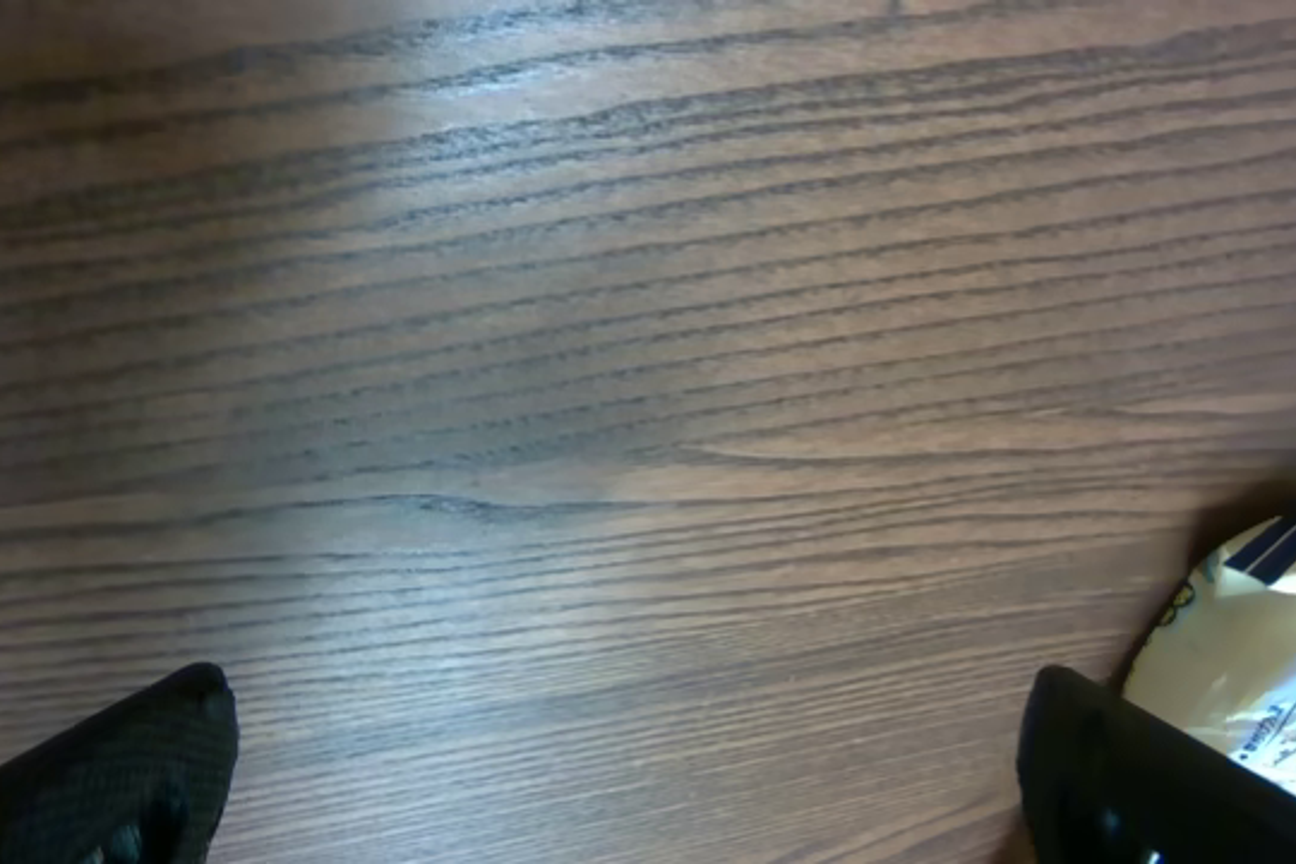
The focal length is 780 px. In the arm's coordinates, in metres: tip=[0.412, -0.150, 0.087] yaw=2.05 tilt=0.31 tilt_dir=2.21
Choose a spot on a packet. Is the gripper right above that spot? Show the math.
Packet: at (1266, 627)
Going straight down, the gripper lands at: (487, 428)
Error right in the picture: about 0.258 m
Error up in the picture: about -0.095 m
Picture right, in the arm's axes = (cos(yaw), sin(yaw)) = (cos(2.05), sin(2.05)) = (-0.461, 0.887)
Picture up, in the arm's axes = (-sin(yaw), cos(yaw)) = (-0.887, -0.461)
Move = error right * picture right + error up * picture up = 0.258 * (-0.461, 0.887) + (-0.095) * (-0.887, -0.461) = (-0.035, 0.273) m
Target = tip + move = (0.412, -0.150) + (-0.035, 0.273) = (0.377, 0.123) m
Length of the move = sqrt((-0.035)^2 + 0.273^2) = 0.275 m
Lined up (within 0.02 m)? 0.275 >= 0.02, so no
